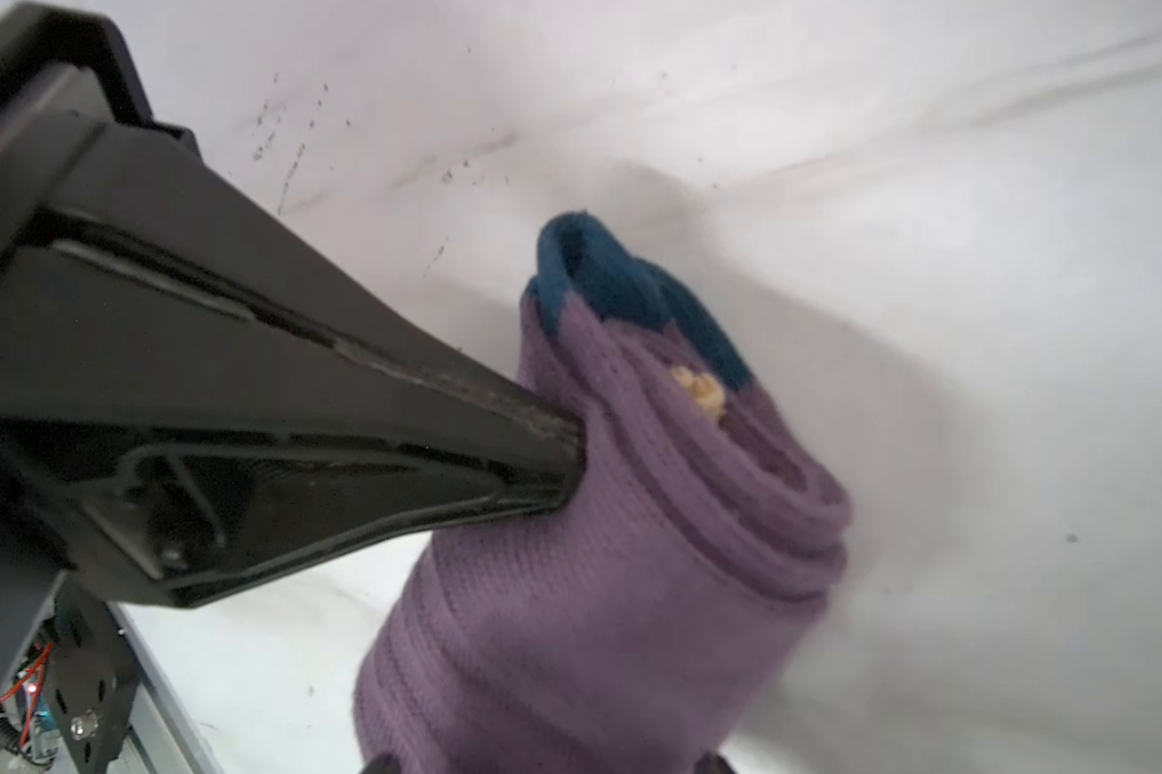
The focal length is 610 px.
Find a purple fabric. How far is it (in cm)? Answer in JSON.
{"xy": [584, 638], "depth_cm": 9.5}
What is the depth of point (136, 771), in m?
0.28
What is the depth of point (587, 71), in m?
0.14
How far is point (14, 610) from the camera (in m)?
0.09
